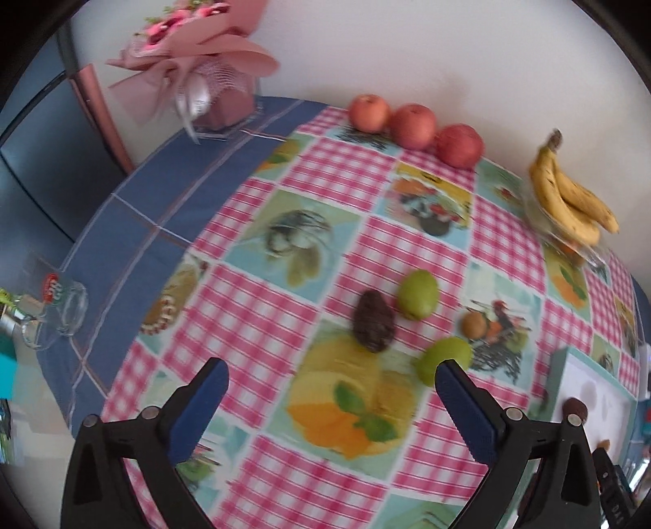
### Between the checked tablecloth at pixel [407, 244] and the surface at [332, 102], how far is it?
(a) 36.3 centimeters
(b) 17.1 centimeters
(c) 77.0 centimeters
a

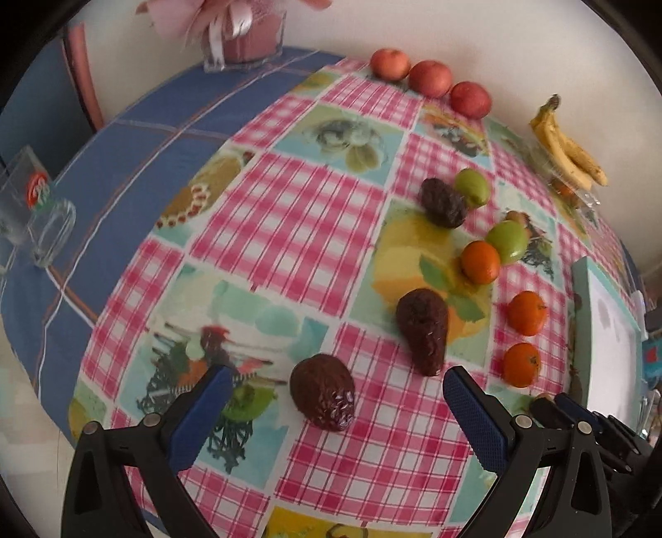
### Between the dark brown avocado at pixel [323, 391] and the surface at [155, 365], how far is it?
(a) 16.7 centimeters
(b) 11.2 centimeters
b

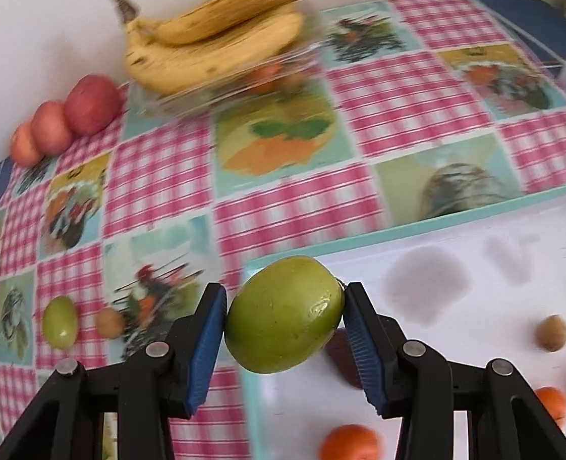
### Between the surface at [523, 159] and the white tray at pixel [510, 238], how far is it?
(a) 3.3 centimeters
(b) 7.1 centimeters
b

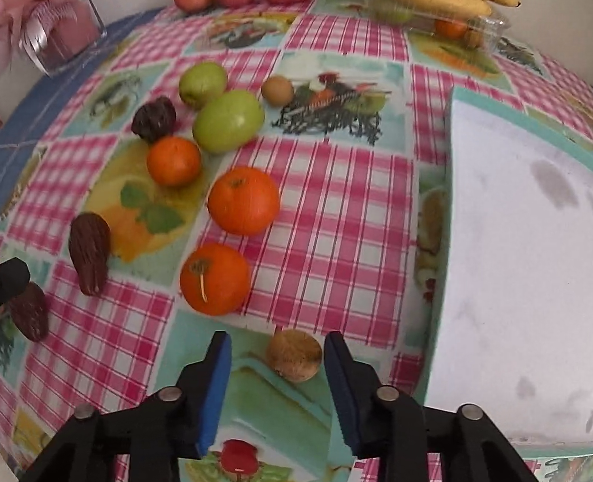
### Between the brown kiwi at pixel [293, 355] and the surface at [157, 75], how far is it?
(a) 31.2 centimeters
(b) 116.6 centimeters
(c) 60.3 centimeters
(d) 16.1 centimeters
a

